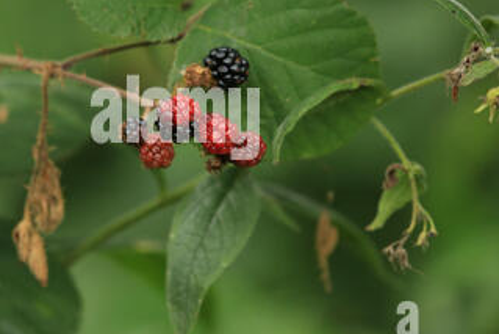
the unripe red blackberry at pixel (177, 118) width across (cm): 1.4
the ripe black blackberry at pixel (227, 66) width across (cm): 1.4
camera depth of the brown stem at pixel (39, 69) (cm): 45.4
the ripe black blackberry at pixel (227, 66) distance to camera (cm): 41.9
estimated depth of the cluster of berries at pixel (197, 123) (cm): 41.5
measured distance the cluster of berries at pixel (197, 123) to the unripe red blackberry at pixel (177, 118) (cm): 0.6
